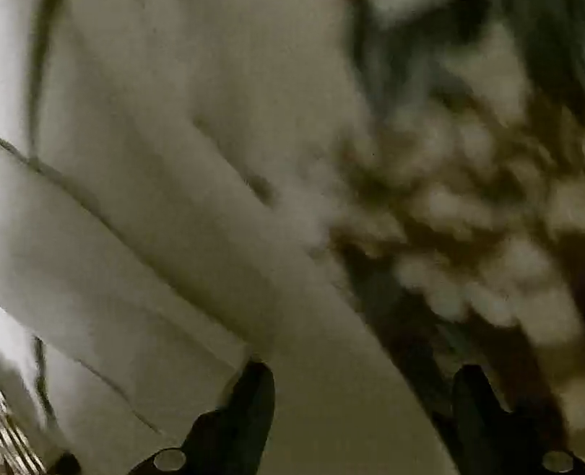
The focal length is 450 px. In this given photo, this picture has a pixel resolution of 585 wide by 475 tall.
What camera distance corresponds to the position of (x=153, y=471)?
7.4cm

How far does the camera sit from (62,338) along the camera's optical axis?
25.7 cm

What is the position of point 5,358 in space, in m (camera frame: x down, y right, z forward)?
(0.101, -0.261, 0.330)

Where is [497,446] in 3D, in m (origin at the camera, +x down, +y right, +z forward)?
(0.042, 0.040, 0.076)

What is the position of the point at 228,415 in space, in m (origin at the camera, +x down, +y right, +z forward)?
(0.040, -0.015, 0.096)

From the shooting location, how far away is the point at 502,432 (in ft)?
0.263

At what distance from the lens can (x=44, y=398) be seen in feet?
1.023

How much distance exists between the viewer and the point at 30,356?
0.984ft

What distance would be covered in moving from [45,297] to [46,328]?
2.5cm

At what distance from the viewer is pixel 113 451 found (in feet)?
0.920

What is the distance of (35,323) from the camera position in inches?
10.61

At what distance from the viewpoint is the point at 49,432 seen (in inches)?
12.99

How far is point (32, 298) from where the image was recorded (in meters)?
0.264
